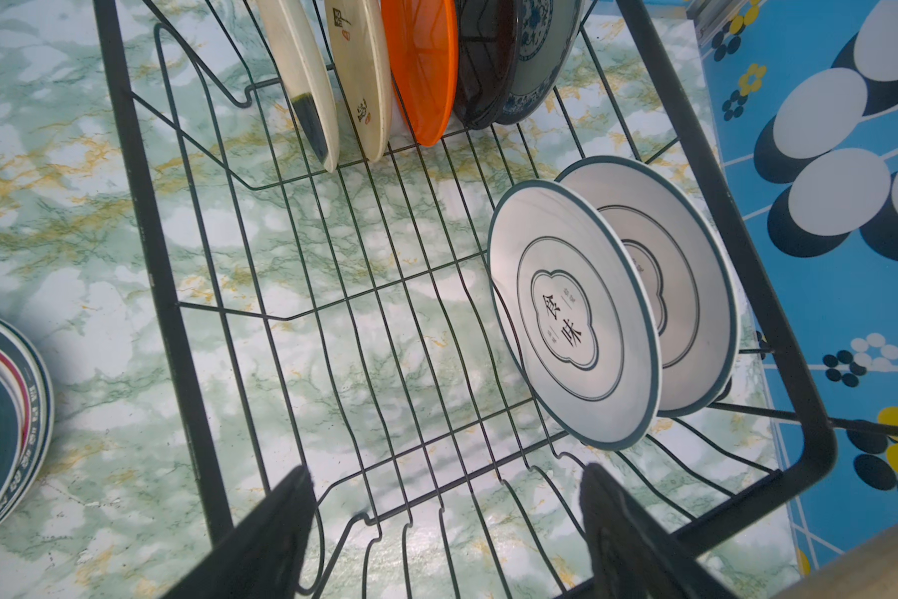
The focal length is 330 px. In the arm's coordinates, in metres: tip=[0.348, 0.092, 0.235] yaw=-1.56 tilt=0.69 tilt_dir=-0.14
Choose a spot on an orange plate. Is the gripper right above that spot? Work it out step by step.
Orange plate: pixel (427, 71)
Spot straight below the gripper: (410, 407)
Gap right in the picture ≈ 0.003 m
Gap up in the picture ≈ 0.253 m
Picture right, in the arm's axes = (cos(yaw), sin(yaw)) = (cos(-1.56), sin(-1.56)) = (0.011, -1.000)
Picture up, in the arm's axes = (-sin(yaw), cos(yaw)) = (1.000, 0.011)
Move = gap right · picture right + gap up · picture up = 0.003 · (0.011, -1.000) + 0.253 · (1.000, 0.011) = (0.253, 0.000) m
Goal = tip + move = (0.348, 0.092) + (0.253, 0.000) = (0.601, 0.092) m
Distance to move = √(0.253² + 0.000²) = 0.253 m
Lined up (within 0.02 m)? 0.253 ≥ 0.02, so no
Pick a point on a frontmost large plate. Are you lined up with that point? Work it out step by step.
Frontmost large plate: pixel (570, 302)
Spot straight below the gripper: (410, 407)
Gap right in the picture ≈ 0.100 m
Gap up in the picture ≈ 0.073 m
Picture right, in the arm's axes = (cos(yaw), sin(yaw)) = (cos(-1.56), sin(-1.56)) = (0.011, -1.000)
Picture up, in the arm's axes = (-sin(yaw), cos(yaw)) = (1.000, 0.011)
Move = gap right · picture right + gap up · picture up = 0.100 · (0.011, -1.000) + 0.073 · (1.000, 0.011) = (0.074, -0.099) m
Goal = tip + move = (0.348, 0.092) + (0.074, -0.099) = (0.422, -0.007) m
Distance to move = √(0.074² + (-0.099)²) = 0.124 m
Lined up (within 0.02 m)? 0.124 ≥ 0.02, so no
